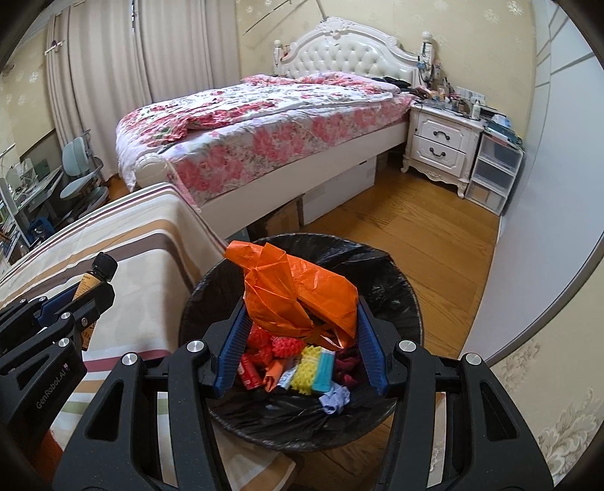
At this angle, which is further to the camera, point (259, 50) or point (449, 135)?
point (259, 50)

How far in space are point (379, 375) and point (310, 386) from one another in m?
0.218

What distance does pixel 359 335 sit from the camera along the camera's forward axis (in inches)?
3.83

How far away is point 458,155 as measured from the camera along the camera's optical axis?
1.234 m

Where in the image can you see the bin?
(408, 298)

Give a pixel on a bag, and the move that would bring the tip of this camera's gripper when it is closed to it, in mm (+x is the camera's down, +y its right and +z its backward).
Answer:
[298,291], offset (-16, -3, 30)

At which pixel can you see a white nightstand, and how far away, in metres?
(442,147), 1.293 metres

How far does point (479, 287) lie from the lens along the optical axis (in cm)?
85.0

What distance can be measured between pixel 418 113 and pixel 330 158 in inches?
34.37

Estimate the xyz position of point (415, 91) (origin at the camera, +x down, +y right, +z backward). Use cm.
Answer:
(-115.8, 85.4, -134.1)

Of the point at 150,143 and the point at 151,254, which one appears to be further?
the point at 150,143

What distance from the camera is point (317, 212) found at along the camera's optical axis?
1230mm

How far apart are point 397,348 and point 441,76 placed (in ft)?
7.014

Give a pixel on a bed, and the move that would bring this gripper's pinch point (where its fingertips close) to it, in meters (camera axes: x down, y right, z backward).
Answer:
(264, 128), offset (-0.417, -0.126, -0.570)

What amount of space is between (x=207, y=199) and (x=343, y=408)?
2.200 ft

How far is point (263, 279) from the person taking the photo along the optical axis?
9.6cm

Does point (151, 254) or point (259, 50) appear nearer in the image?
point (151, 254)

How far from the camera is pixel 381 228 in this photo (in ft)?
3.894

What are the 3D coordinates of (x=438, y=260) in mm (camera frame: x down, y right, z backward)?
(80, 659, -997)

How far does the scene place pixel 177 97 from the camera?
83.20 inches

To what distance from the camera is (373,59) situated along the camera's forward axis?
151.2 centimetres
